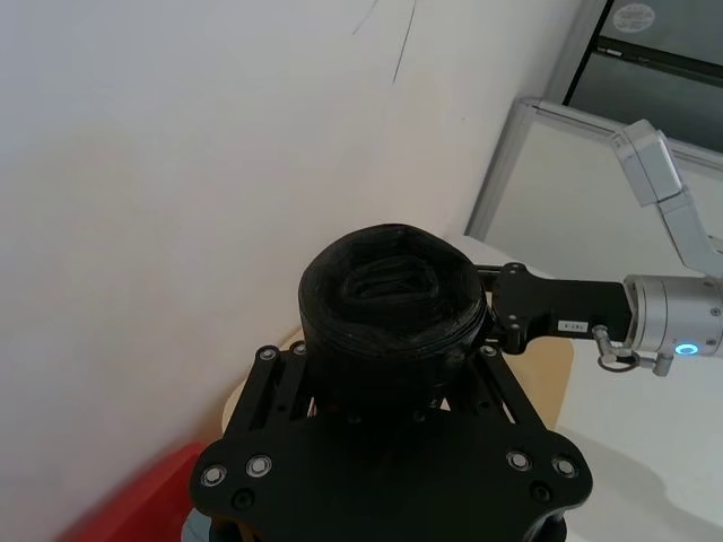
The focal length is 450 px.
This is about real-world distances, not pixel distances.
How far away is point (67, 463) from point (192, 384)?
0.302 ft

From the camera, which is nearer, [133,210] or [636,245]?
[133,210]

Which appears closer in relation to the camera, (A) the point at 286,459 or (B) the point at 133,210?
(A) the point at 286,459

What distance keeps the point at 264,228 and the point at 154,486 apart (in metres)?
0.193

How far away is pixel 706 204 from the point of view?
2.202 feet

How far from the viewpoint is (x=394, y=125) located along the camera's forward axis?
42.2 cm

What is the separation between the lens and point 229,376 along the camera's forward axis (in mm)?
371

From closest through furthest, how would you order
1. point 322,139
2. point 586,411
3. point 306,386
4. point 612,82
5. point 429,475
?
point 429,475
point 306,386
point 322,139
point 586,411
point 612,82

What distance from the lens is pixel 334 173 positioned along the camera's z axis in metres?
0.370

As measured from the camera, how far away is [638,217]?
725 mm

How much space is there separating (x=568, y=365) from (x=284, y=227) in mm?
332

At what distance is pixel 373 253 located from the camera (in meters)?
0.132

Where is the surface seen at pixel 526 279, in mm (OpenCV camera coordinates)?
(125, 5, 333)

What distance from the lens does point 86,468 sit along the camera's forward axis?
0.893ft

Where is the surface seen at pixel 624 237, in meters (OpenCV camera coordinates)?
(0.448, -0.059, 0.749)

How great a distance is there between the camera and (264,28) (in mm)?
239

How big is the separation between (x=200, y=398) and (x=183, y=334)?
77 millimetres

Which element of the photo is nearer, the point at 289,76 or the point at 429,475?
the point at 429,475

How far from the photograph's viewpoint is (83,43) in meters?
0.168

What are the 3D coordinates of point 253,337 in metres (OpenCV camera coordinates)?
(-0.090, 0.055, 0.377)

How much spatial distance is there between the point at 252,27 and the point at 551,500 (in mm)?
245

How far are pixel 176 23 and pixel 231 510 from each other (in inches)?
7.86

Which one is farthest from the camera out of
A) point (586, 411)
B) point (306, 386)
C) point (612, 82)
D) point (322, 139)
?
point (612, 82)
